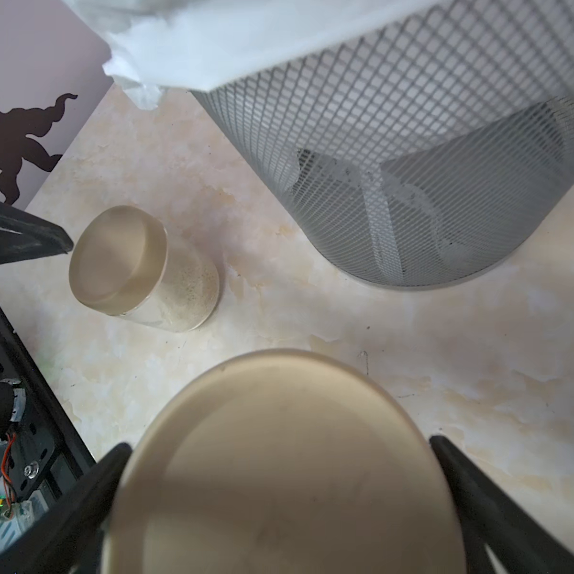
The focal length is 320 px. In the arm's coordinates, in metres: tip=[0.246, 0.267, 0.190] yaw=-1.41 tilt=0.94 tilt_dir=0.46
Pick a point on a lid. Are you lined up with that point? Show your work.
Lid: at (283, 473)
Spot straight below the gripper: (285, 459)
Gap right in the image: about 0.005 m
Gap up in the image: about -0.002 m
Image right, in the arm's axes = (cos(yaw), sin(yaw)) = (cos(-1.41), sin(-1.41)) = (0.160, -0.987)
Image up, in the arm's axes = (-sin(yaw), cos(yaw)) = (0.987, 0.160)
Move = gap right * image right + gap up * image up = 0.005 * (0.160, -0.987) + (-0.002) * (0.987, 0.160) = (-0.001, -0.005) m
Goal = tip + move = (0.246, 0.267) + (-0.001, -0.005) = (0.245, 0.262) m
Distance to move = sqrt((-0.001)^2 + (-0.005)^2) = 0.005 m
Lined up (within 0.02 m)? 0.005 < 0.02, so yes
